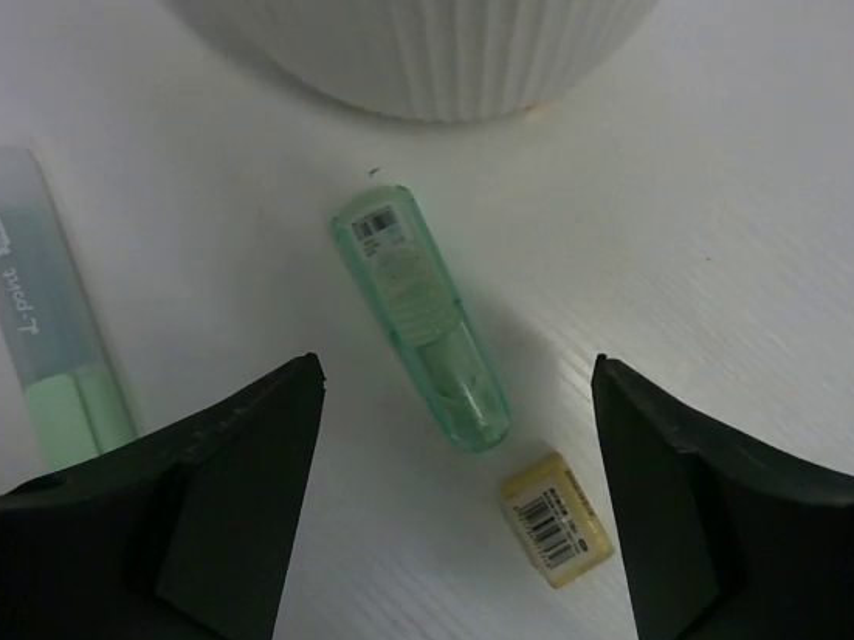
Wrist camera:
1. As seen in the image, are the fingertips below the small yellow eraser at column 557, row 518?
no
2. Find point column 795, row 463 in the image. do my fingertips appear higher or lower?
higher
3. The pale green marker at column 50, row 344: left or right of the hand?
left
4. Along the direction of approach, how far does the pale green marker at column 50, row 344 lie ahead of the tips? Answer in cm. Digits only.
2.8
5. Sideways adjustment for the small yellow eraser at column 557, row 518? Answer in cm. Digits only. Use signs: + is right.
2.9
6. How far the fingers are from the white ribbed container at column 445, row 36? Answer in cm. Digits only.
7.7
